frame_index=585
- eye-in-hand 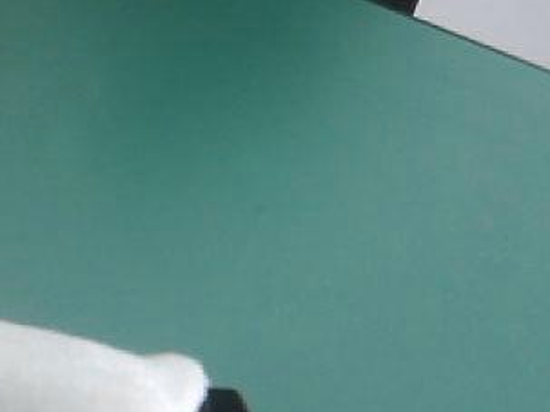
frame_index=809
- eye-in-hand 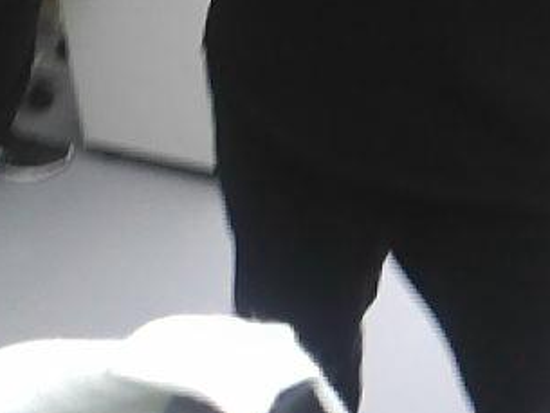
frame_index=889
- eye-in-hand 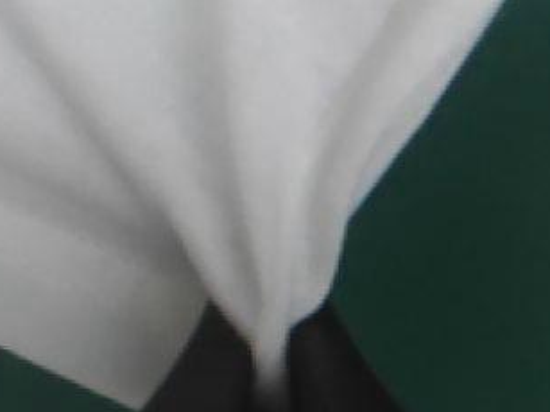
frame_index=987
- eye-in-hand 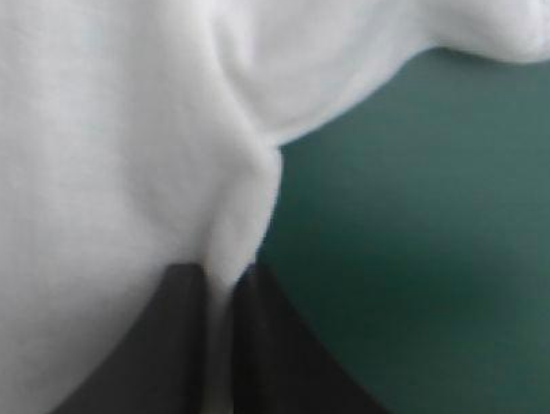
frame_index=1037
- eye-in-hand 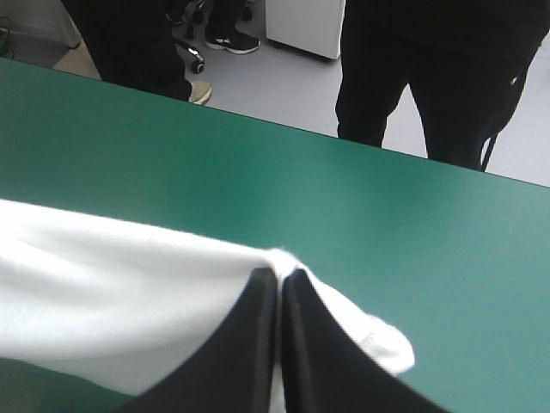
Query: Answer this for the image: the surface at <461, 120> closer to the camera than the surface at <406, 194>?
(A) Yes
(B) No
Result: (B) No
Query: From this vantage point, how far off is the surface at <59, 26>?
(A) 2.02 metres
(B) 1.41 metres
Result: (A) 2.02 metres
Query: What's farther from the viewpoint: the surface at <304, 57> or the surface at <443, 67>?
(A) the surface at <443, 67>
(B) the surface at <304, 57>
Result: (B) the surface at <304, 57>
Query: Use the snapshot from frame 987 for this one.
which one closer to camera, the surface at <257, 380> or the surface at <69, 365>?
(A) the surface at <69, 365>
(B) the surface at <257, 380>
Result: (B) the surface at <257, 380>
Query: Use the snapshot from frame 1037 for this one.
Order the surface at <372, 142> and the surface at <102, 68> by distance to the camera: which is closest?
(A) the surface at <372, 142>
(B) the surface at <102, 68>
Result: (A) the surface at <372, 142>
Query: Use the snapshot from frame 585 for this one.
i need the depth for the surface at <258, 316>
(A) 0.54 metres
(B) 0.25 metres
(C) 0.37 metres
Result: (C) 0.37 metres
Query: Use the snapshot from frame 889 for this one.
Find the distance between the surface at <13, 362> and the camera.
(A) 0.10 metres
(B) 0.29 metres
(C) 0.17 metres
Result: (C) 0.17 metres
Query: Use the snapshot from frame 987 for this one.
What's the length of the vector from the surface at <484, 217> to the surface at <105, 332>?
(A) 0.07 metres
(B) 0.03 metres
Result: (A) 0.07 metres
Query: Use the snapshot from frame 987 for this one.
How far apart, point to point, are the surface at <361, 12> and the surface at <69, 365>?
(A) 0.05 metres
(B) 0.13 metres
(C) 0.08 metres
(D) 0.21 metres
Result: (C) 0.08 metres
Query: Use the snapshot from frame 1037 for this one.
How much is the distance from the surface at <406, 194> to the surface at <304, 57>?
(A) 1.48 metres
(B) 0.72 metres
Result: (A) 1.48 metres
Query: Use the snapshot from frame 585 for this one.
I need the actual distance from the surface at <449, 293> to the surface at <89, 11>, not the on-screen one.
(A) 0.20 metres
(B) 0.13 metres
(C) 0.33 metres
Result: (A) 0.20 metres
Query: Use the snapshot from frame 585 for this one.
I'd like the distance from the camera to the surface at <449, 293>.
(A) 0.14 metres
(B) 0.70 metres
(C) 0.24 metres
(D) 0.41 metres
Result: (D) 0.41 metres
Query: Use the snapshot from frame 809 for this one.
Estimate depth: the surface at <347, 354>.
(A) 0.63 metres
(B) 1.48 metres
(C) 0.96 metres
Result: (C) 0.96 metres
